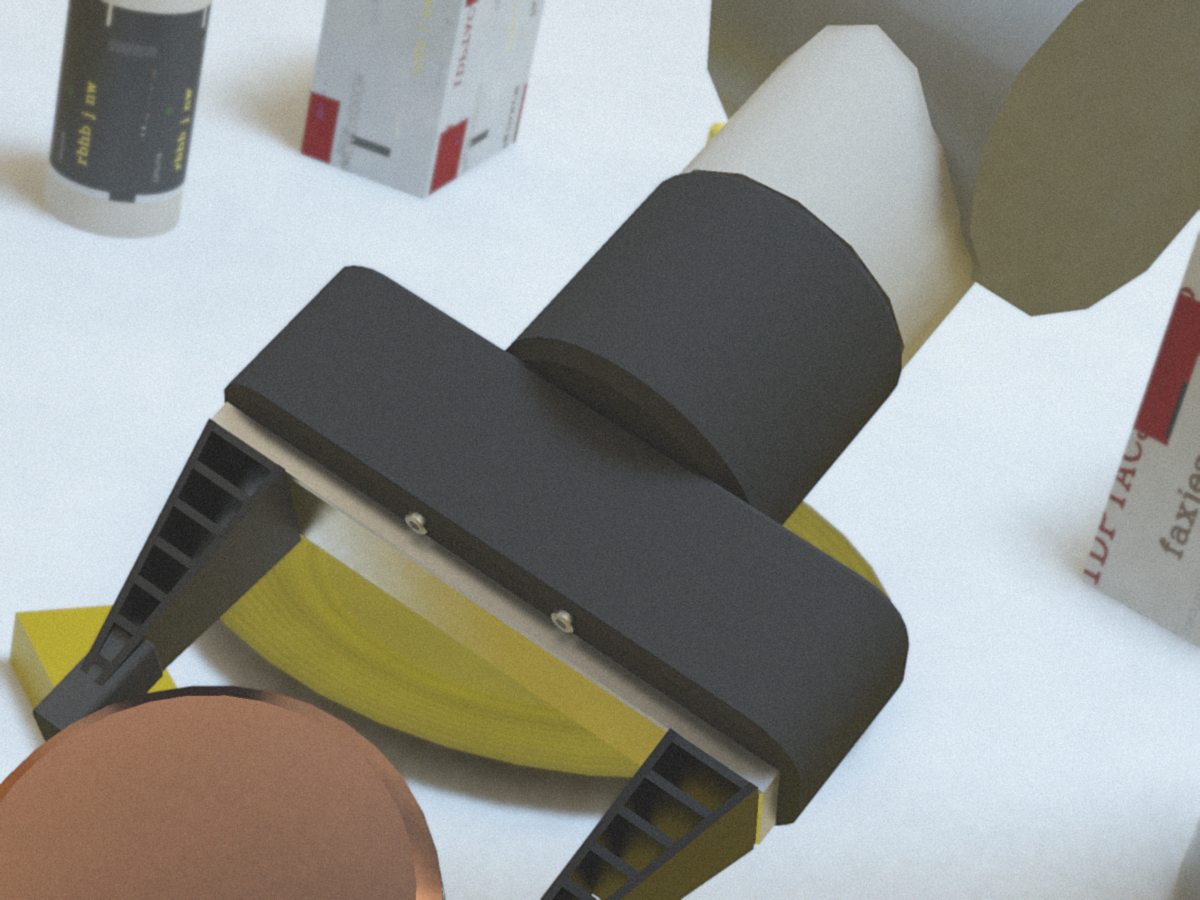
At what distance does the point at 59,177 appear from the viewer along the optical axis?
3.331ft

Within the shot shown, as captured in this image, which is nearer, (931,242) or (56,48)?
(931,242)

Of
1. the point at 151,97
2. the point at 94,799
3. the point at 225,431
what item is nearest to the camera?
the point at 94,799

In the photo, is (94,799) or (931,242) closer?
(94,799)

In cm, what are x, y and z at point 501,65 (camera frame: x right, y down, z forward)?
(-4.2, -16.4, 114.2)

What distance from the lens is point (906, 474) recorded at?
98.1cm

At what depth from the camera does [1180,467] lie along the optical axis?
89.9 centimetres

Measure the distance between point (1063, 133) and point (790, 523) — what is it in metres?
0.385

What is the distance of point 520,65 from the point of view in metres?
1.164

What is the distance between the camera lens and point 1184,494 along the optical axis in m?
0.900

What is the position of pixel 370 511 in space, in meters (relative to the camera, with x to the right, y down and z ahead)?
(-0.043, 0.011, 0.497)

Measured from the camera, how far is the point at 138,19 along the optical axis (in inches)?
38.51

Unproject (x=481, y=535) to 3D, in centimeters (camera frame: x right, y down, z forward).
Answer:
(-2.1, 1.5, 48.5)

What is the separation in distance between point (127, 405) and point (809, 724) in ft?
1.580

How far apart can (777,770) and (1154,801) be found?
1.245 ft

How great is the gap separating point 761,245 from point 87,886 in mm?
169

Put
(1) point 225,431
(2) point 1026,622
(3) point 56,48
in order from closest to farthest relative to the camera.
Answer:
(1) point 225,431
(2) point 1026,622
(3) point 56,48

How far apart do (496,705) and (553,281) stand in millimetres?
328

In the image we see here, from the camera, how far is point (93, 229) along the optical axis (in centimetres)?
101.6

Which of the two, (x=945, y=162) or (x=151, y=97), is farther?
(x=151, y=97)

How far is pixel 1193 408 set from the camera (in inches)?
35.05

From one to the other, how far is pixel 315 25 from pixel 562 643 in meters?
0.838

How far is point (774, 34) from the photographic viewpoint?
554mm
